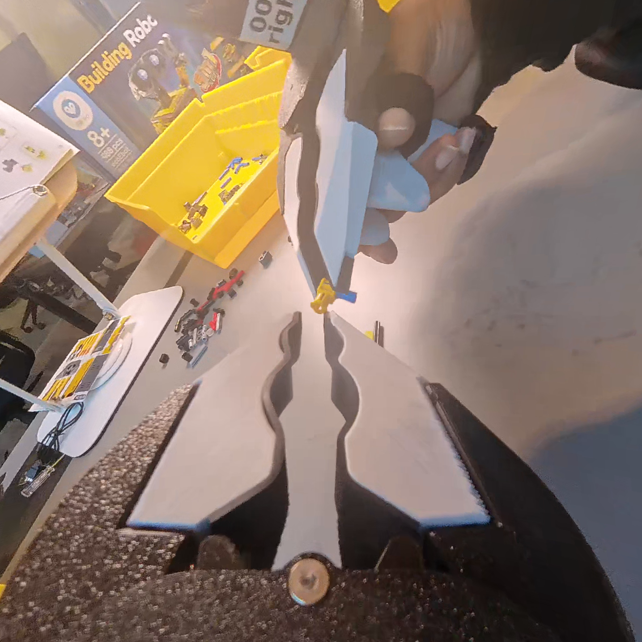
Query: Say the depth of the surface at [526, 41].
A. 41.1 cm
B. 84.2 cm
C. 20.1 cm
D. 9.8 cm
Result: C. 20.1 cm
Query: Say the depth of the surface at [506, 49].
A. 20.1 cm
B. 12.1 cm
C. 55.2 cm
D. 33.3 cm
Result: A. 20.1 cm
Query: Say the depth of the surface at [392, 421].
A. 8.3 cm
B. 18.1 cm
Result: A. 8.3 cm
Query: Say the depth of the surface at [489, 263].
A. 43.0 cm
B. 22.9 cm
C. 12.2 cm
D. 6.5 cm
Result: B. 22.9 cm
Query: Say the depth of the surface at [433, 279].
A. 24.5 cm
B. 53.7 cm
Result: A. 24.5 cm
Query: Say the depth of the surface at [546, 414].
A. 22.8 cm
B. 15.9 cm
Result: B. 15.9 cm
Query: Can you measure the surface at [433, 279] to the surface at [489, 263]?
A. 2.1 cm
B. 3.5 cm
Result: B. 3.5 cm
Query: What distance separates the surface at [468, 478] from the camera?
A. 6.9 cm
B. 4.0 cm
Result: A. 6.9 cm
